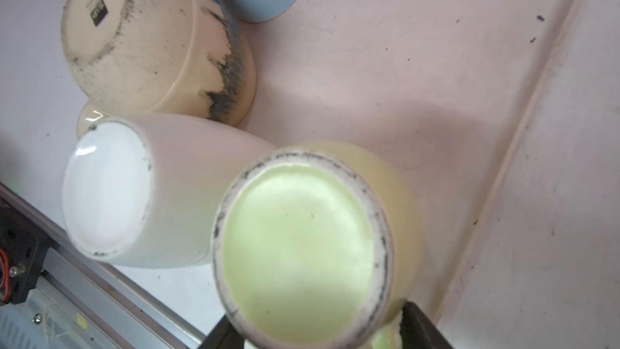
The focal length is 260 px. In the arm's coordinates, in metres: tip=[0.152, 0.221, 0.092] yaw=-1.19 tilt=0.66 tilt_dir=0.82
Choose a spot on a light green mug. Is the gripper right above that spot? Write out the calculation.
Light green mug: at (299, 252)
Where the gripper would land: (314, 317)
Error right in the image ≈ 0.004 m
Error up in the image ≈ 0.026 m
Image right, in the arm's axes = (cos(yaw), sin(yaw)) = (cos(-1.19), sin(-1.19)) = (0.372, -0.928)
Image up, in the arm's axes = (-sin(yaw), cos(yaw)) = (0.928, 0.372)
Move = error right × image right + error up × image up = 0.004 × (0.372, -0.928) + 0.026 × (0.928, 0.372) = (0.026, 0.006) m
Target = tip + move = (0.152, 0.221) + (0.026, 0.006) = (0.178, 0.227) m
Length of the move = √(0.026² + 0.006²) = 0.027 m
Lined up (within 0.02 m)? 0.027 ≥ 0.02, so no
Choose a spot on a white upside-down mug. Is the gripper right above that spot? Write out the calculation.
White upside-down mug: at (125, 188)
Where the gripper would land: (314, 317)
Error right in the image ≈ -0.066 m
Error up in the image ≈ 0.045 m
Image right, in the arm's axes = (cos(yaw), sin(yaw)) = (cos(-1.19), sin(-1.19)) = (0.372, -0.928)
Image up, in the arm's axes = (-sin(yaw), cos(yaw)) = (0.928, 0.372)
Move = error right × image right + error up × image up = -0.066 × (0.372, -0.928) + 0.045 × (0.928, 0.372) = (0.017, 0.078) m
Target = tip + move = (0.152, 0.221) + (0.017, 0.078) = (0.169, 0.299) m
Length of the move = √(0.017² + 0.078²) = 0.080 m
Lined up (within 0.02 m)? 0.080 ≥ 0.02, so no
